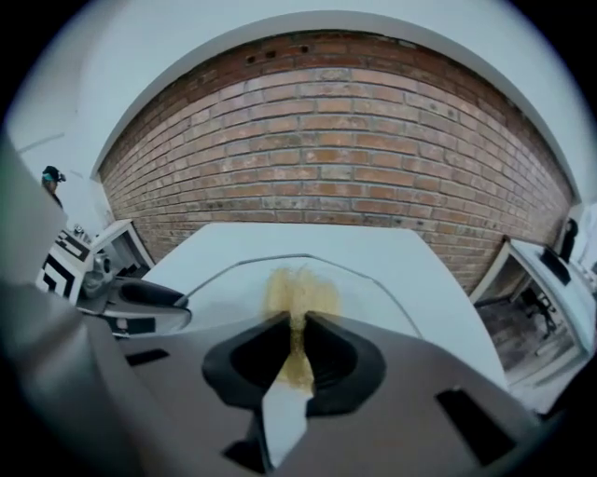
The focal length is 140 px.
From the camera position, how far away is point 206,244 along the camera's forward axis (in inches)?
15.93

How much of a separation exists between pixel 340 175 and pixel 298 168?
0.507 ft

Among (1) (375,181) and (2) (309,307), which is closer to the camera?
(2) (309,307)

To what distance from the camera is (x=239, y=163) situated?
1.643 ft

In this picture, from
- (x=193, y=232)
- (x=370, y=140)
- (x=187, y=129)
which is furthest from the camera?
(x=193, y=232)

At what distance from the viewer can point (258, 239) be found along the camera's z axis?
16.36 inches

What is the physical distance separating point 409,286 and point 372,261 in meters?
0.099

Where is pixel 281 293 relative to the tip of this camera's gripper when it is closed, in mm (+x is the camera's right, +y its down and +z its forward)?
(-9, -6, 13)

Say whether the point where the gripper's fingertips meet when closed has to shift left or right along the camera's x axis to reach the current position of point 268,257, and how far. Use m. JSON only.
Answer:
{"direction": "left", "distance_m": 0.070}

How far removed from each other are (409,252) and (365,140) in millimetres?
384

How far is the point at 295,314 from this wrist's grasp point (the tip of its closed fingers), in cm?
0.7

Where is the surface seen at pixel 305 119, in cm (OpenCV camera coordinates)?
(2.1, -40.7, 38.6)

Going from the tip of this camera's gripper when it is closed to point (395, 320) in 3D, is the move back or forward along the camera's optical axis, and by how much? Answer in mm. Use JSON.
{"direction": "forward", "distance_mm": 78}

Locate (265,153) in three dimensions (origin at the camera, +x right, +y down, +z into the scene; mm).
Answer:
(-126, -327, 468)

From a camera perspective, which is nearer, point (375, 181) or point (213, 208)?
point (375, 181)

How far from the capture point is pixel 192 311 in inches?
8.33

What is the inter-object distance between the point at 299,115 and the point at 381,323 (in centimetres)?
59.9

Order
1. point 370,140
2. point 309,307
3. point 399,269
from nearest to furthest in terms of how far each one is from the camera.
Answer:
1. point 309,307
2. point 399,269
3. point 370,140

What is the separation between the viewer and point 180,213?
2.274 feet

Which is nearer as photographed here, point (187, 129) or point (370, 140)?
point (370, 140)

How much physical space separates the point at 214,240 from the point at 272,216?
268 millimetres

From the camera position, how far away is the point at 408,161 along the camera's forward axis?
38.9cm

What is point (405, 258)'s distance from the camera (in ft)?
0.998

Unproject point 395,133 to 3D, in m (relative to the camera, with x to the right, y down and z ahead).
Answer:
(0.326, -0.363, 0.351)

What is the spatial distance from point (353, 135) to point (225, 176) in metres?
0.526

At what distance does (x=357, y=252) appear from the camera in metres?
0.339

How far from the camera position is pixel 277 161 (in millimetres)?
479
